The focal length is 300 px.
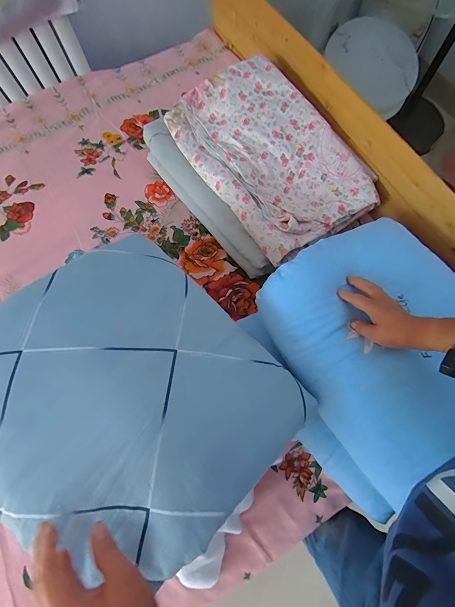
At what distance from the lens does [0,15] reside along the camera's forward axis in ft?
2.620

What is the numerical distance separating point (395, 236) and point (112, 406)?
66.5 cm

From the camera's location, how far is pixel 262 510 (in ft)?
2.119

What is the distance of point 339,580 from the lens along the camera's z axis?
52.2 centimetres

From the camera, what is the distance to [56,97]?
3.210ft

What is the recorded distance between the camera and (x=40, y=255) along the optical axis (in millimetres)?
857

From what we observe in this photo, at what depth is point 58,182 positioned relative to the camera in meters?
0.915

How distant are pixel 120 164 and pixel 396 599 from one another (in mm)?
1065

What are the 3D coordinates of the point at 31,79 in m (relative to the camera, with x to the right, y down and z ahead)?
(-0.617, -0.704, 0.946)

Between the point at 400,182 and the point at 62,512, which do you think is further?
the point at 400,182

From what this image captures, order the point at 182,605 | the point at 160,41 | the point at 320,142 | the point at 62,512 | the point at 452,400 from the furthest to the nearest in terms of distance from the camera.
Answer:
the point at 160,41 → the point at 320,142 → the point at 182,605 → the point at 452,400 → the point at 62,512

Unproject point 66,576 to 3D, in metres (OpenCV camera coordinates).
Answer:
(-0.142, 0.241, 0.266)

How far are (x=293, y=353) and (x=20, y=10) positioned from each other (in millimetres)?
1138

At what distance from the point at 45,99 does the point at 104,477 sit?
114.2 cm

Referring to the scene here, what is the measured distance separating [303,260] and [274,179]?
13.80 inches

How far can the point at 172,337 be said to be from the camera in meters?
0.497

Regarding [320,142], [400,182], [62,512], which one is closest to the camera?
[62,512]

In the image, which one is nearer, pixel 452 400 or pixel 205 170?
pixel 452 400

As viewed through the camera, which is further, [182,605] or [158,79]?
[158,79]

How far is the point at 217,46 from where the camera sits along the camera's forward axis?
40.38 inches

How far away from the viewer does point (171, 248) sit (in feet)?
2.820

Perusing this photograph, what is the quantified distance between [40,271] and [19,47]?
659 mm

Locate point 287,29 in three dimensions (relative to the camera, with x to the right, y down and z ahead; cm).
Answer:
(16.0, -72.4, 79.6)
